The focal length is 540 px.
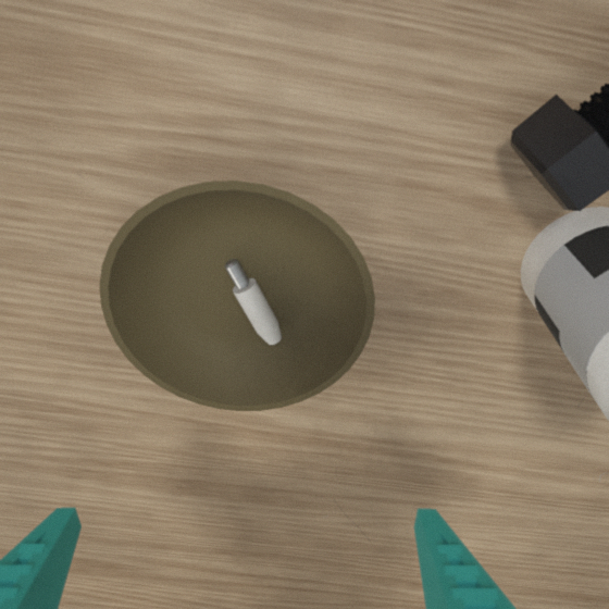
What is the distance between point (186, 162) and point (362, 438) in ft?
0.49

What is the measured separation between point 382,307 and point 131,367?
0.11 m

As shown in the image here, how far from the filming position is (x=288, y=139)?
178 mm

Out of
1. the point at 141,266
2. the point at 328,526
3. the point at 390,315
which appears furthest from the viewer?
the point at 328,526

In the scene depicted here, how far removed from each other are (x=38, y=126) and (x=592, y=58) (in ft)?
0.58

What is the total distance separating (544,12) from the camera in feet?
0.52

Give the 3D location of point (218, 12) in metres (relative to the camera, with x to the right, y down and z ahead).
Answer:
(-0.025, -0.086, 0.158)

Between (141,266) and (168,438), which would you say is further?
(168,438)

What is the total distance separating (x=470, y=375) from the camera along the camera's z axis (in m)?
0.23

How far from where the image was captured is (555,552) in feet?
1.00

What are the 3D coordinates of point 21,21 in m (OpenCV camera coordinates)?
(-0.084, -0.084, 0.159)

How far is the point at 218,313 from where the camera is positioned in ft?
0.69

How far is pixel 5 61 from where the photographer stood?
0.541 ft

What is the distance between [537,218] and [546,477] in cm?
14.6

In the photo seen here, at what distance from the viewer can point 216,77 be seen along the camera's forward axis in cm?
16.7

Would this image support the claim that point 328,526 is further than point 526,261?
Yes

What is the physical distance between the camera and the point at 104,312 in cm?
19.2
